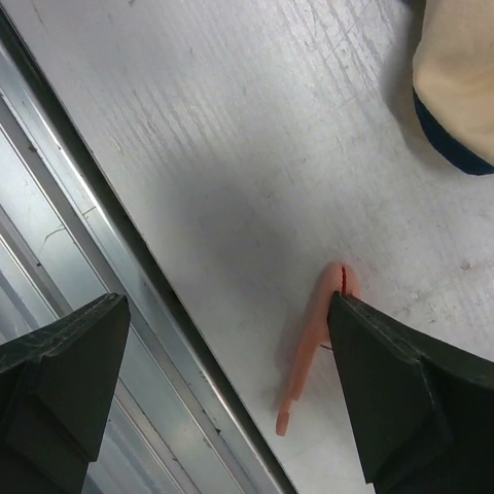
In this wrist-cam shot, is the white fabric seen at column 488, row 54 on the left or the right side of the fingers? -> Right.
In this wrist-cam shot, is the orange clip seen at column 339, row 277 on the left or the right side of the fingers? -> Right.
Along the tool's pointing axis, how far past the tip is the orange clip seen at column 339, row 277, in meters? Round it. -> 0.01 m.
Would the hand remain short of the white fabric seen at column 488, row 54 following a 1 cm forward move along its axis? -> Yes.
